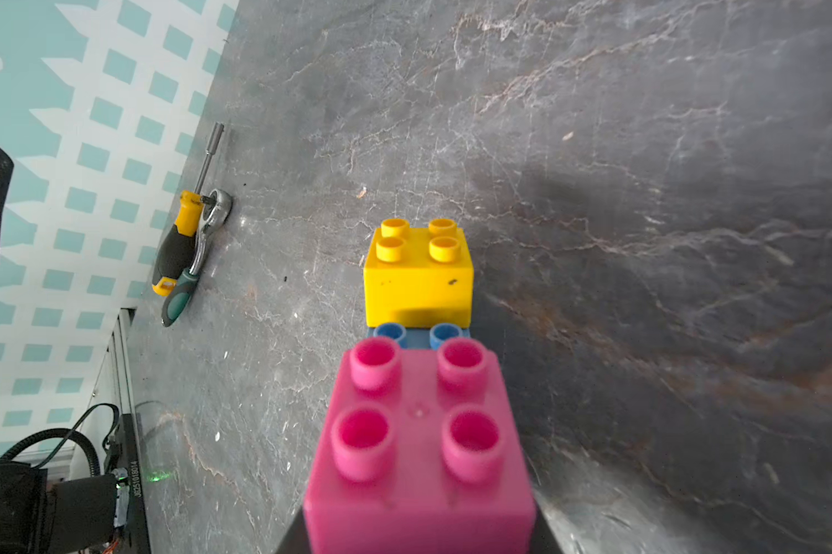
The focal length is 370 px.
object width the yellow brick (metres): 0.032
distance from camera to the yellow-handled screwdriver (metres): 0.389
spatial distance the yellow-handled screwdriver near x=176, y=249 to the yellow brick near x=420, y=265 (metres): 0.373
